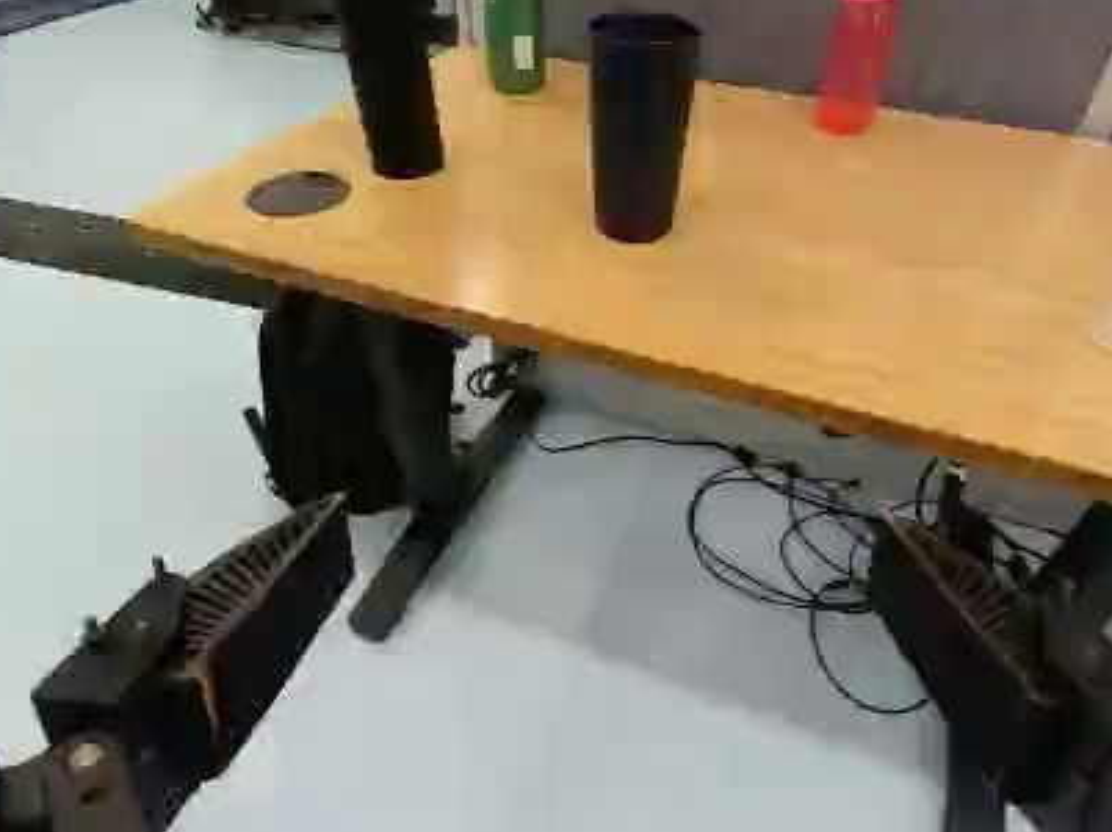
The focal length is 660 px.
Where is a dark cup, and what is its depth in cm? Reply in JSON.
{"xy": [643, 53], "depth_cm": 46.6}
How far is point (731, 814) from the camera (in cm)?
80.0
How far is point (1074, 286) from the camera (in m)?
0.530
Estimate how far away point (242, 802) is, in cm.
81.0
